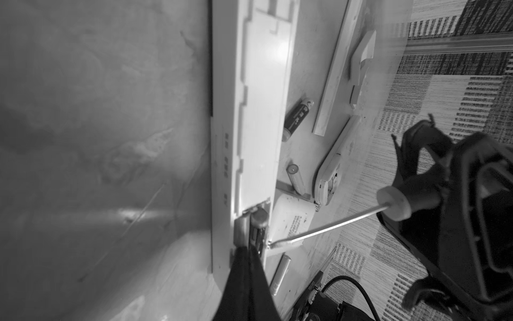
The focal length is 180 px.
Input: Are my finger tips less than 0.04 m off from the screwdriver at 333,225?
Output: no
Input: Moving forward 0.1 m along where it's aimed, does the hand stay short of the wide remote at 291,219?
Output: no
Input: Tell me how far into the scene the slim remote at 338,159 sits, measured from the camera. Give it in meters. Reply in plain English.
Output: The range from the camera to the slim remote at 338,159 is 0.232 m.
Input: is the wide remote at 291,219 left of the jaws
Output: no
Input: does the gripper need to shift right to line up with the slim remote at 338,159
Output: yes
